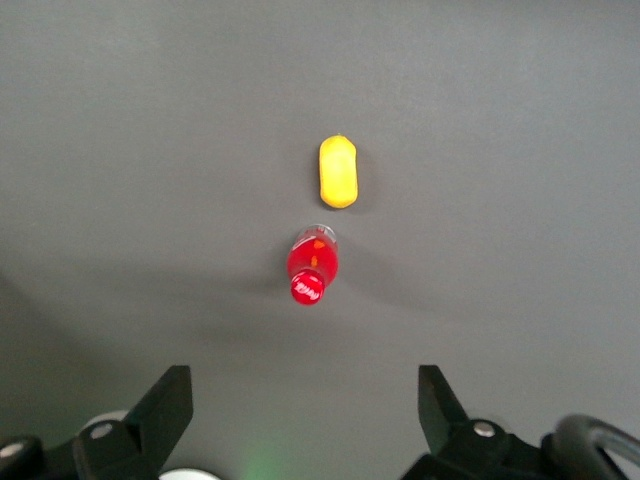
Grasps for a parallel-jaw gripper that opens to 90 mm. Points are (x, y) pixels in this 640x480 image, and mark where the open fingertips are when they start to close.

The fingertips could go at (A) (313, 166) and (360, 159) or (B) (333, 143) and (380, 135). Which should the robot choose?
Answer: A

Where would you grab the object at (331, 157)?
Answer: [[312, 171], [362, 171]]

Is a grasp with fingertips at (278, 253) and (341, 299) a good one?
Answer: Yes

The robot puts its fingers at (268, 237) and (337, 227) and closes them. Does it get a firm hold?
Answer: No

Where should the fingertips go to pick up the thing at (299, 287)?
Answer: [[281, 268], [337, 276]]

